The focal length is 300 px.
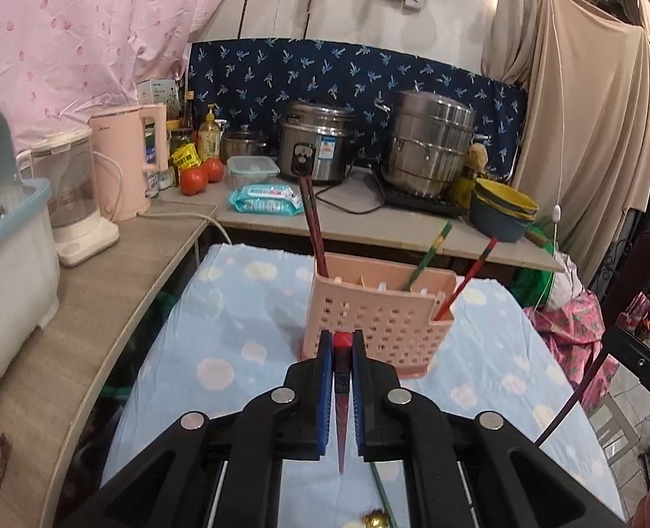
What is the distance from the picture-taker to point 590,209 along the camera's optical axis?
0.953 meters

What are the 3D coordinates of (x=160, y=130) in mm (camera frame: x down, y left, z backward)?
(-279, 353, -510)

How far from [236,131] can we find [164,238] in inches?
27.80

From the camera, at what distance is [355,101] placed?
40.70 inches

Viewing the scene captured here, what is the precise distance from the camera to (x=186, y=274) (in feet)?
1.850

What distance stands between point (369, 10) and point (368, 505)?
4.864ft

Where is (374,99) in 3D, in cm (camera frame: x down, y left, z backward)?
(-64.7, -18.6, -102.4)

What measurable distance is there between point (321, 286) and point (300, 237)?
407mm

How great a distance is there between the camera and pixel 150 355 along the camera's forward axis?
0.340 meters

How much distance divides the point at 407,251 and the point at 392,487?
565 mm

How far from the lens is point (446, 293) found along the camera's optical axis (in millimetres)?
380

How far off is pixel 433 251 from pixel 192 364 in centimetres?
34.3

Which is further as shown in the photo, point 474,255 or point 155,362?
point 474,255

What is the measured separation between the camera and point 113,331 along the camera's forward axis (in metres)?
0.308

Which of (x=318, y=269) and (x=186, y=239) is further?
(x=186, y=239)

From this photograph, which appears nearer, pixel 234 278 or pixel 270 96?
pixel 234 278

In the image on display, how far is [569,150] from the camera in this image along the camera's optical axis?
0.898 m

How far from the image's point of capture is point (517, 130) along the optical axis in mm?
973

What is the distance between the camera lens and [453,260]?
2.848 feet

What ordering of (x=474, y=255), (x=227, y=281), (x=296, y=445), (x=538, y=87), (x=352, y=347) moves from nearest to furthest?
(x=296, y=445), (x=352, y=347), (x=227, y=281), (x=474, y=255), (x=538, y=87)

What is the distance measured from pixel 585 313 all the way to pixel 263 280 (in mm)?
1112

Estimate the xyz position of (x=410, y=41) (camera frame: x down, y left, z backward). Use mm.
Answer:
(-958, -352, -966)

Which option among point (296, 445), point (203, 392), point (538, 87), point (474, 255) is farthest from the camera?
point (538, 87)
